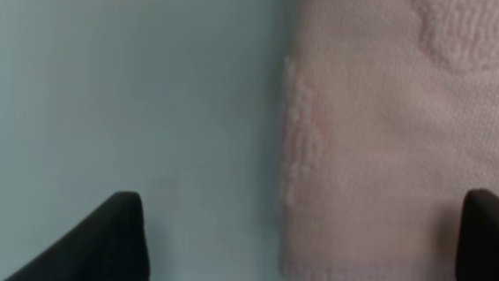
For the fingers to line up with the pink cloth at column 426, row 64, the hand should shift 2.6cm right.
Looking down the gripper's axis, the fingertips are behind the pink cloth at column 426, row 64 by 0.5cm.
